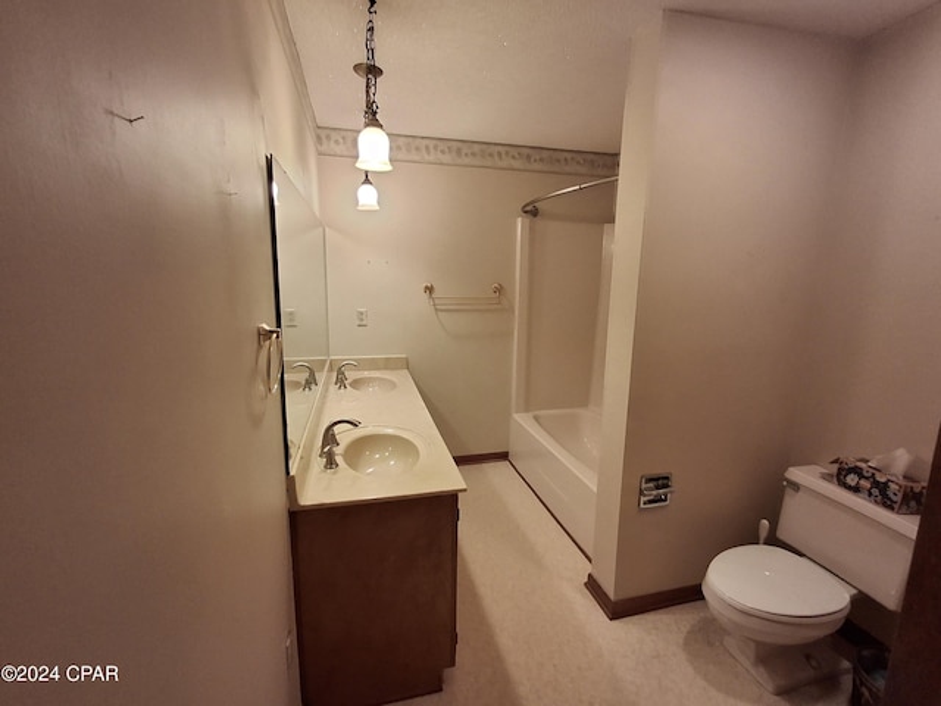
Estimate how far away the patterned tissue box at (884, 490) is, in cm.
141.8
